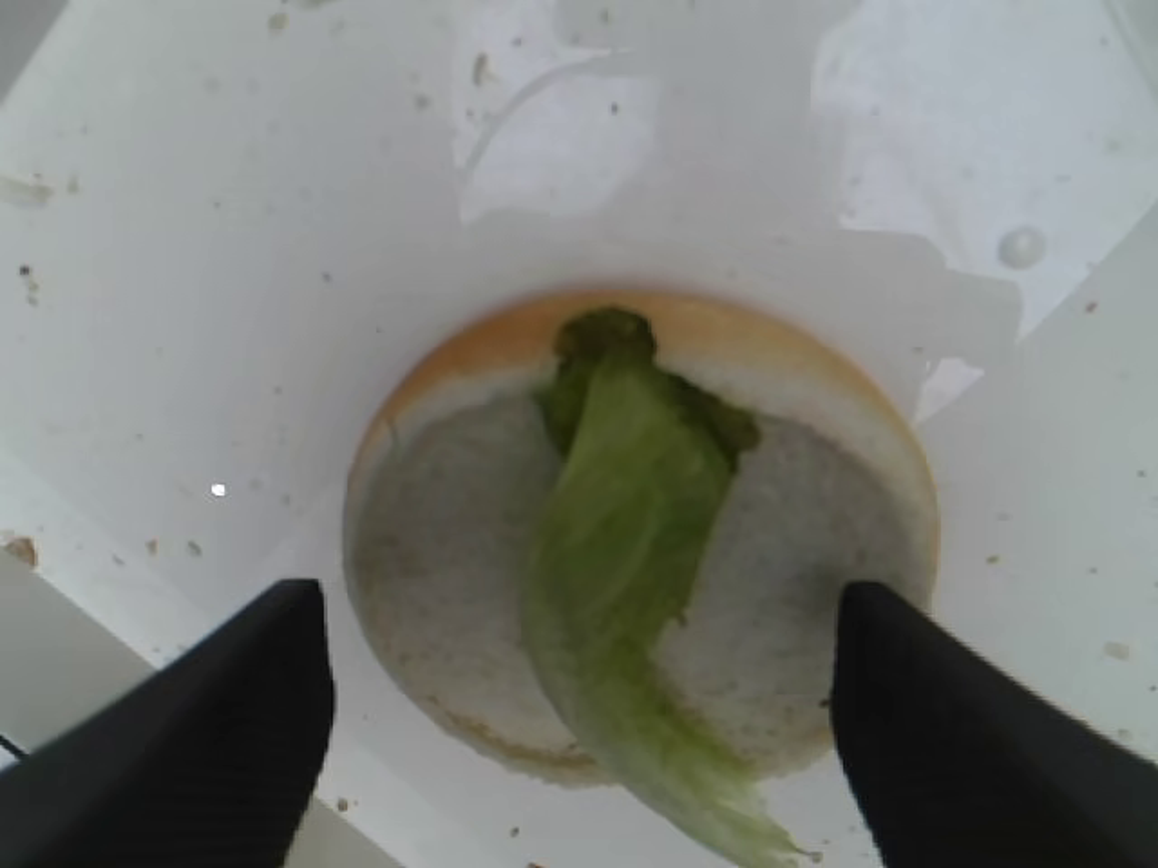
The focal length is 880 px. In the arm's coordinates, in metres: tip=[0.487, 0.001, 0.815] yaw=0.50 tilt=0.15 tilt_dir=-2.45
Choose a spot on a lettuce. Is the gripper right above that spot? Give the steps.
Lettuce: at (648, 443)
Going straight down, the gripper lands at: (587, 632)
Gap right in the image ≈ 0.008 m
Gap up in the image ≈ 0.029 m
Image right, in the arm's axes = (cos(yaw), sin(yaw)) = (cos(0.50), sin(0.50)) = (0.878, 0.479)
Image up, in the arm's axes = (-sin(yaw), cos(yaw)) = (-0.479, 0.878)
Move = gap right × image right + gap up × image up = 0.008 × (0.878, 0.479) + 0.029 × (-0.479, 0.878) = (-0.007, 0.029) m
New position = tip + move = (0.487, 0.001) + (-0.007, 0.029) = (0.480, 0.030) m
Distance to move = √((-0.007)² + 0.029²) = 0.030 m
Lined up (within 0.02 m)? 0.030 ≥ 0.02, so no
